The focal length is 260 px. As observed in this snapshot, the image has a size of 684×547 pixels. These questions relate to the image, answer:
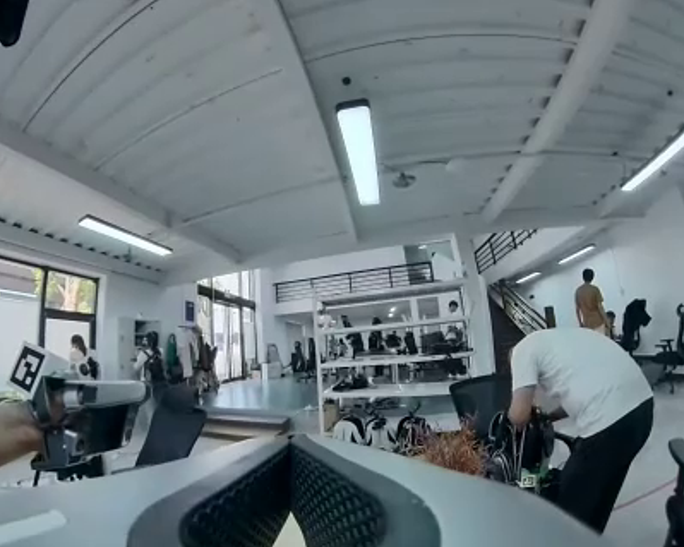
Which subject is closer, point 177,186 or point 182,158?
point 182,158

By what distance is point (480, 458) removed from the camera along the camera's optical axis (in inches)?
21.08

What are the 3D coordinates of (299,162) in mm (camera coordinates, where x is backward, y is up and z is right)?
(-2309, 1036, -366)

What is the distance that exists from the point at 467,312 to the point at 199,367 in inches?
189.53

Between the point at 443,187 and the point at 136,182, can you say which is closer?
the point at 136,182

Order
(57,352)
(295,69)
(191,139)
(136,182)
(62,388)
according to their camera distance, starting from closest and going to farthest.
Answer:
(62,388)
(295,69)
(191,139)
(136,182)
(57,352)

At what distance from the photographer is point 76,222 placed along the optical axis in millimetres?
2170

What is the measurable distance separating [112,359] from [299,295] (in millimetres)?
3784

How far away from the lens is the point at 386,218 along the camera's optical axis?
12.220 feet

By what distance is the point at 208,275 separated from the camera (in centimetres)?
409.7

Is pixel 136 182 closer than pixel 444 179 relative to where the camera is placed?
Yes

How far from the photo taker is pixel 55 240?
2.292m

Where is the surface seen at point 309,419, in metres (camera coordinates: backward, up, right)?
(-3.525, -2.214, -0.436)

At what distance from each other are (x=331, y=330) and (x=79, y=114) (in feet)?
10.591

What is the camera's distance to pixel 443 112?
1940 mm

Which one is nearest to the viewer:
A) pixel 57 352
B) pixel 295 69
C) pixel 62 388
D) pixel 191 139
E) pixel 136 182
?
pixel 62 388

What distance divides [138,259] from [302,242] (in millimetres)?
2905

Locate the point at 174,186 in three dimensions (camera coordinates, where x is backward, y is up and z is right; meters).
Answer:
(-2.206, 0.933, -1.628)

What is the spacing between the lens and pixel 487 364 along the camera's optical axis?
10.331 ft

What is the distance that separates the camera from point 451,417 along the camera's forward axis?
118.40 inches

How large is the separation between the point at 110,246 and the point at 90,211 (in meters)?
1.110

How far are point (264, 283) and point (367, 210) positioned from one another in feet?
9.855

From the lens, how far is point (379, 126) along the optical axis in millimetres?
2036
